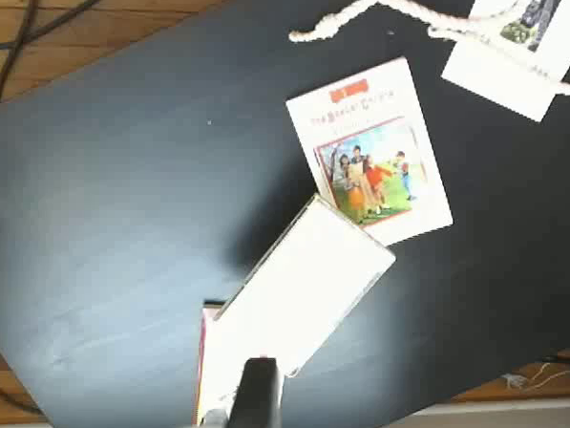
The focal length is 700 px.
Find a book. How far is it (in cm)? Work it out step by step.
Position in the image: (360, 124)
Edges: (345, 78), (399, 239)
Span in the image = sqrt((399 - 345)**2 + (239 - 78)**2) = 170 px
True span ~ 19.1 cm
Distance from the camera = focal length * true span / span in the image = 700 * 19.1 / 170 = 78.6 cm
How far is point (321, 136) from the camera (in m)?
0.766
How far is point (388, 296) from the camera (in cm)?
86.2
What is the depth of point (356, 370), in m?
0.901
